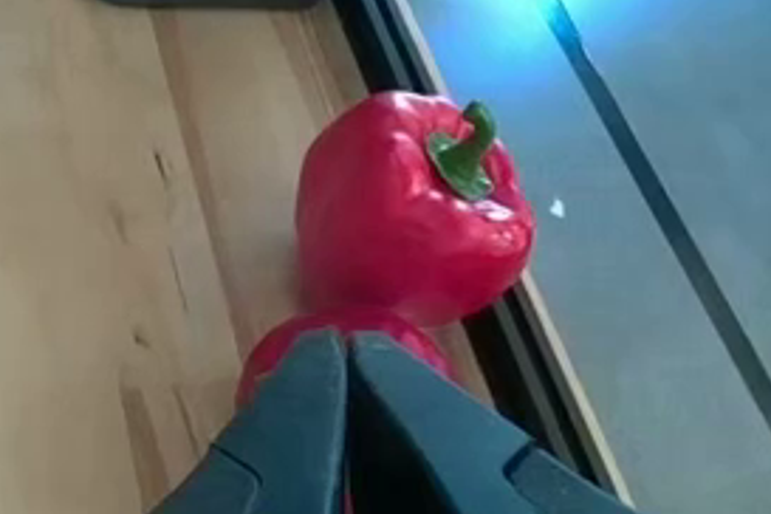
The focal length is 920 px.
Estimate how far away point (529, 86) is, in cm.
195.2
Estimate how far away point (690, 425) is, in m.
1.562
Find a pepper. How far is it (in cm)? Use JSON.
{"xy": [413, 221], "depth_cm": 27.9}
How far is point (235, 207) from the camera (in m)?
0.350
